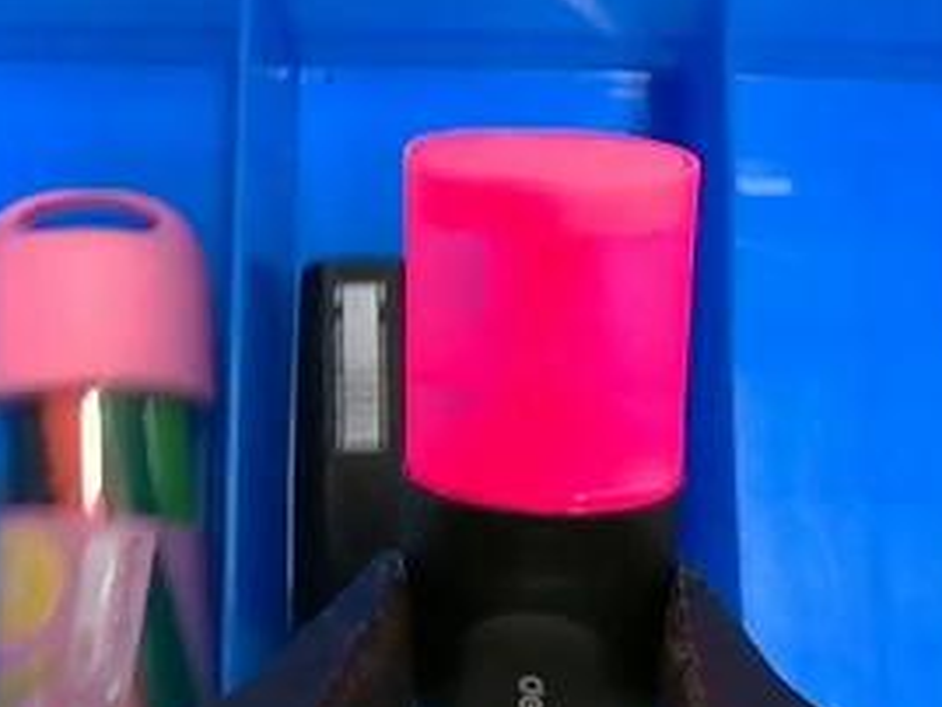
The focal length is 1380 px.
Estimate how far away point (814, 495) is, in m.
0.282
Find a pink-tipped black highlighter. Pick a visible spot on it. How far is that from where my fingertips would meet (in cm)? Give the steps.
Where the fingertips would meet: pixel (538, 593), depth ≈ 14.9 cm
Pink-tipped black highlighter: pixel (551, 243), depth ≈ 11.7 cm
Forward = object depth - fingertip depth = 11.7 - 14.9 = -3.2 cm
Right of the fingertips ≈ 0.2 cm
Down from the fingertips ≈ -3.3 cm
Total distance = √(forward² + right² + down²) = √((-3.2)² + 0.2² + (-3.3)²) = 4.6 cm
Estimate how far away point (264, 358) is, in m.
0.244
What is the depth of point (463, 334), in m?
0.124
